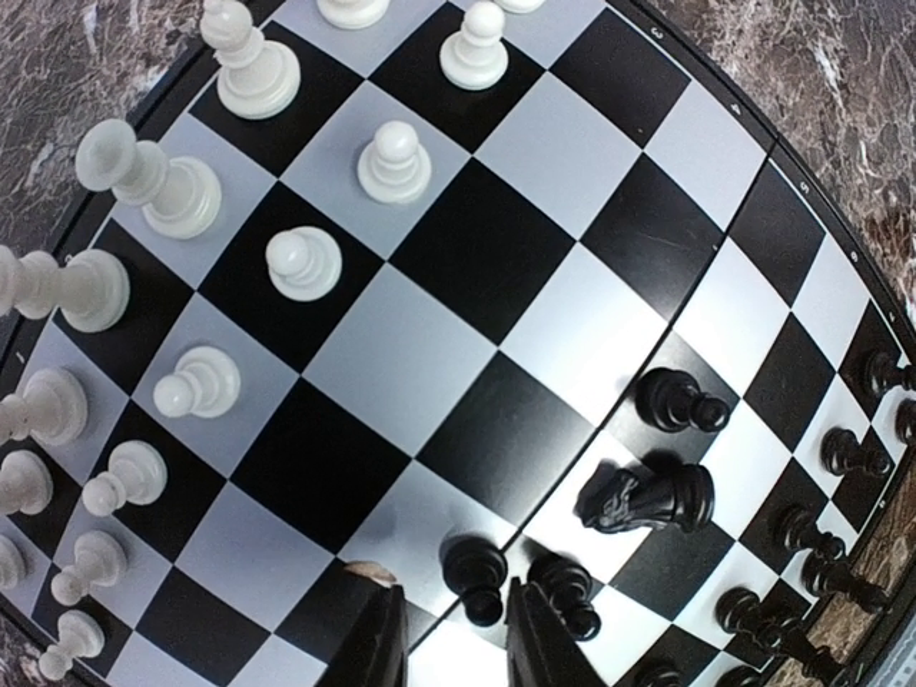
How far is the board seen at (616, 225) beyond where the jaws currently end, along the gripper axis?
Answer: 0.052 m
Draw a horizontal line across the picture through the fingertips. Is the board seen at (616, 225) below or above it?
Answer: above
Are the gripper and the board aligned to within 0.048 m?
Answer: no
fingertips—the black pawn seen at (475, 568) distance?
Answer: 0.014 m
